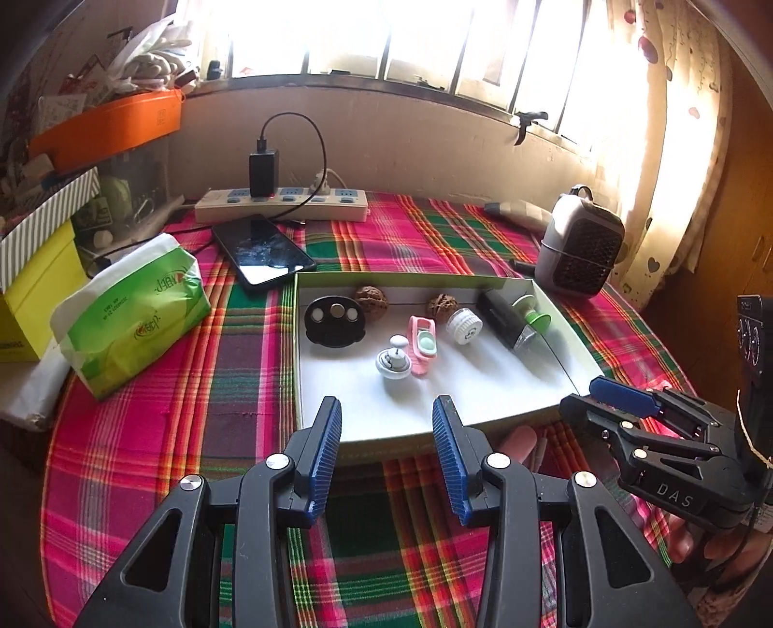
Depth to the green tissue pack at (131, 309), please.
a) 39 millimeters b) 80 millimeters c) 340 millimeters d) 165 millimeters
d)
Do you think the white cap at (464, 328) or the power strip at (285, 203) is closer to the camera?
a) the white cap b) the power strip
a)
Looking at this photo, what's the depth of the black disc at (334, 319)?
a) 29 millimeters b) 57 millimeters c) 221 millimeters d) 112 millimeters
c)
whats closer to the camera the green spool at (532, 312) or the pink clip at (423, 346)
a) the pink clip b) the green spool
a)
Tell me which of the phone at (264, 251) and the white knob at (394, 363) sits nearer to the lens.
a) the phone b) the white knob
b)
